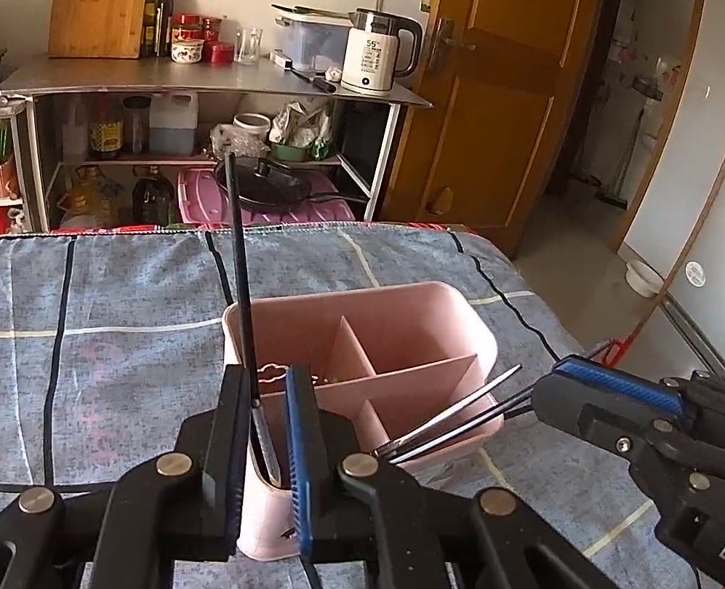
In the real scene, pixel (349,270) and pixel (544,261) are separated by 204 cm, point to point.
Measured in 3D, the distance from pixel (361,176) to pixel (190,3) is 84 cm.
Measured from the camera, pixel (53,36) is 97 cm away.
